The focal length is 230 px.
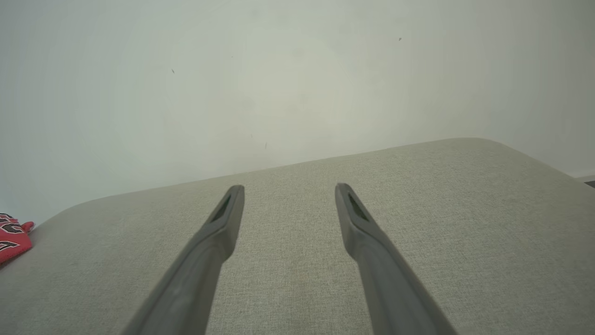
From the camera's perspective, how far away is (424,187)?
317mm

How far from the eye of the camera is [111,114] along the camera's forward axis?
63.9 cm

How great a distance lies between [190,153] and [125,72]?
263 millimetres

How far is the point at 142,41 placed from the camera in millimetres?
551

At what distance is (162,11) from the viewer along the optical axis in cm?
52.1

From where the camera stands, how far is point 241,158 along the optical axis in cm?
68.0

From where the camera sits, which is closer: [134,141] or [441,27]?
[441,27]

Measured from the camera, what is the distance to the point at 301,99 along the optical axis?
596 mm

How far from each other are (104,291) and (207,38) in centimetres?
56.0

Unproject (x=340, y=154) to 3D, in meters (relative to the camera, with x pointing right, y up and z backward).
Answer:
(0.123, 0.090, -0.657)

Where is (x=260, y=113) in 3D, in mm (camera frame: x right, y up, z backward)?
(-103, 197, -618)

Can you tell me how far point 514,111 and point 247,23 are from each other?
2.338 feet

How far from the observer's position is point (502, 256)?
0.208 metres

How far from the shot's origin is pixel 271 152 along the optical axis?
667 millimetres

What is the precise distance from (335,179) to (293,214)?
0.107 meters

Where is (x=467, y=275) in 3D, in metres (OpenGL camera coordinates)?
(0.152, -0.081, -0.200)

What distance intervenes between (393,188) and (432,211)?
0.219 ft

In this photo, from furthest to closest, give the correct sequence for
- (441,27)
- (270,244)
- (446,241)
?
(441,27), (270,244), (446,241)

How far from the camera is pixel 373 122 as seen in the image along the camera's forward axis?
24.05 inches

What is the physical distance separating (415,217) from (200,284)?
0.867 ft

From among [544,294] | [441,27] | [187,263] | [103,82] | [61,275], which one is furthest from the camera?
[103,82]

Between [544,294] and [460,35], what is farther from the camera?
[460,35]

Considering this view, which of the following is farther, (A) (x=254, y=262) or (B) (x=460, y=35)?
(B) (x=460, y=35)
